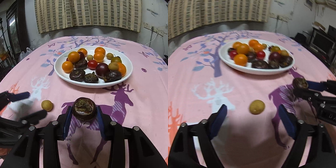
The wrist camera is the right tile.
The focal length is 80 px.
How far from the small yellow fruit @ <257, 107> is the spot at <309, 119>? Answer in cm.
12.9 cm

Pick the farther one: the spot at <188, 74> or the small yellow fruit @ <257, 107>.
The spot at <188, 74>

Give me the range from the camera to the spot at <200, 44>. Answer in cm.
33.0 cm

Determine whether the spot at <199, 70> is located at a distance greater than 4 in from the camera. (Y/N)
Y

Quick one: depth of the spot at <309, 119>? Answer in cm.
13.1 cm

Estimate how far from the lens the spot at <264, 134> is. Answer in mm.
114 mm

